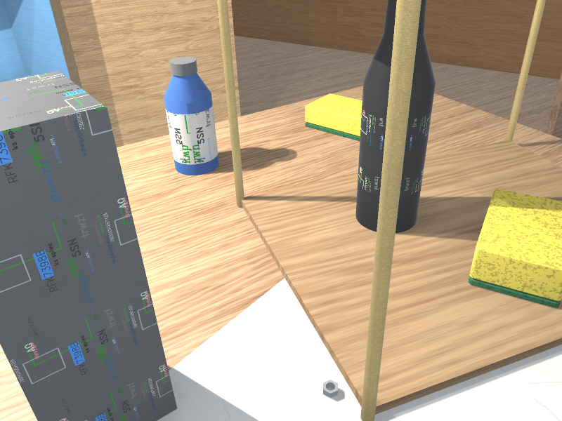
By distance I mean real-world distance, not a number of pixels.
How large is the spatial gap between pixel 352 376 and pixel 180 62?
0.387 meters

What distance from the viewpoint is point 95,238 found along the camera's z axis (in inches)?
9.22

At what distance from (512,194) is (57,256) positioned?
38.6 centimetres

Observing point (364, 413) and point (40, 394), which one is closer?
point (40, 394)

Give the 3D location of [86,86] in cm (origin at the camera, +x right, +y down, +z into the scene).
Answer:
(-62.6, -39.8, 157.7)

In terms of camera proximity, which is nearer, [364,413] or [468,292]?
[364,413]

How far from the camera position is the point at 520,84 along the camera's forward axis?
1.940 ft

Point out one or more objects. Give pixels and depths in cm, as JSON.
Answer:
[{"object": "nut", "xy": [330, 392], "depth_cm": 32.3}]

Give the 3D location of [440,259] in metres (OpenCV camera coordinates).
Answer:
(0.140, 0.043, 0.432)

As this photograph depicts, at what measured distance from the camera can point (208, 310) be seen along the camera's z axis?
40.2 cm

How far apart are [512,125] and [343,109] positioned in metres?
0.216

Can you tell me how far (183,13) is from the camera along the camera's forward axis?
1.637m

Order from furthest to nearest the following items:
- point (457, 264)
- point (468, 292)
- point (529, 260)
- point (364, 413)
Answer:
point (457, 264) > point (468, 292) > point (529, 260) > point (364, 413)

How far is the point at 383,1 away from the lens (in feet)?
10.252

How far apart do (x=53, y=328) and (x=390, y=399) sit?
206mm

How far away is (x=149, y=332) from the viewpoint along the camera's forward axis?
28.0cm

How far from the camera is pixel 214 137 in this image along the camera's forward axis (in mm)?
597

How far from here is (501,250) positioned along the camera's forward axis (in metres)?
0.378
